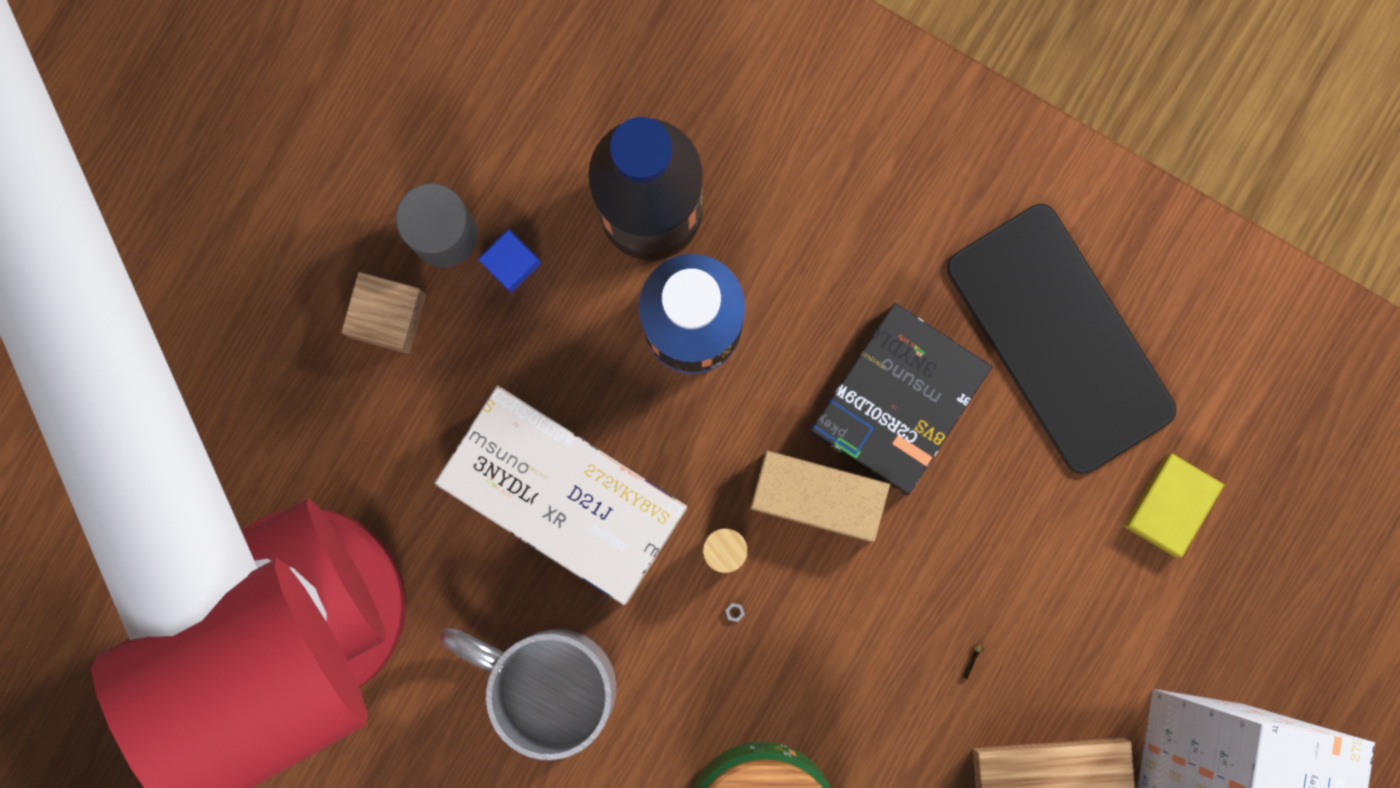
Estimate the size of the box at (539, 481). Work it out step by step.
Actual size ≈ 12.3 cm
Edge pixels: (466, 434), (656, 556)
Apparent size = √((656 − 466)² + (556 − 434)²) = 226 px
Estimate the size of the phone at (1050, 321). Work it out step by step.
Actual size ≈ 14.8 cm
Edge pixels: (993, 229), (1129, 448)
Apparent size = √((1129 − 993)² + (448 − 229)²) = 258 px
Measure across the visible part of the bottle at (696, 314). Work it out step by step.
Actual size ≈ 5.5 cm
Edge pixels: (639, 314), (743, 314)
Apparent size = 743 − 639 = 104 px
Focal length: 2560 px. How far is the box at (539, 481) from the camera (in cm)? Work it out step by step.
Depth = focal length × actual size ÷ apparent size = 2560 × 12.3 ÷ 226 = 139.3 cm
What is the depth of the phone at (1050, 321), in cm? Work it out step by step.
Depth = focal length × actual size ÷ apparent size = 2560 × 14.8 ÷ 258 = 146.9 cm
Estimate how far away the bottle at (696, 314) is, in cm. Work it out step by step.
Depth = focal length × actual size ÷ apparent size = 2560 × 5.5 ÷ 104 = 135.4 cm
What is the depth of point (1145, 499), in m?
1.455
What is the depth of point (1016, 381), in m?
1.472
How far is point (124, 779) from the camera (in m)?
1.467
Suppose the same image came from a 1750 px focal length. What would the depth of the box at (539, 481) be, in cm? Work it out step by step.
Depth = focal length × actual size ÷ apparent size = 1750 × 12.3 ÷ 226 = 95.2 cm
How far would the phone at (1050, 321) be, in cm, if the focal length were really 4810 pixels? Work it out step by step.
Depth = focal length × actual size ÷ apparent size = 4810 × 14.8 ÷ 258 = 275.9 cm
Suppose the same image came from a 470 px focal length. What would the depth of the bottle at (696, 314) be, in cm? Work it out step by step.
Depth = focal length × actual size ÷ apparent size = 470 × 5.5 ÷ 104 = 24.9 cm
